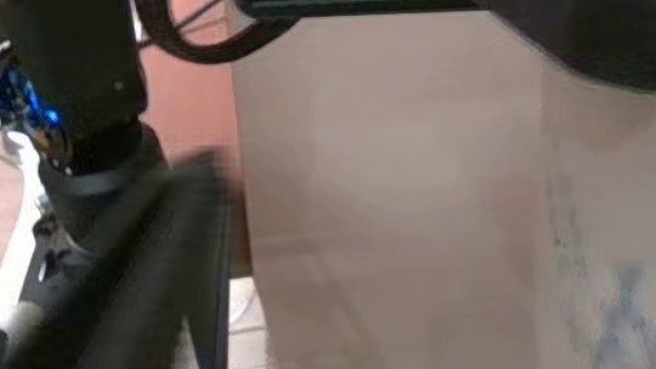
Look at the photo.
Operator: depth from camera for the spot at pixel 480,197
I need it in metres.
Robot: About 0.833 m.
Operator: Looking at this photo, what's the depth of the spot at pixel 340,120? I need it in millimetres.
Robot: About 759 mm.
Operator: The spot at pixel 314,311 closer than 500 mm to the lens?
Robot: No.
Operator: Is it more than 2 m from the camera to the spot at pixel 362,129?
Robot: No.
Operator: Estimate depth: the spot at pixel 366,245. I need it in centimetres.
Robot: About 86.7 cm.
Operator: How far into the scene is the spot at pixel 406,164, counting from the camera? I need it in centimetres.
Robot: About 79.7 cm.
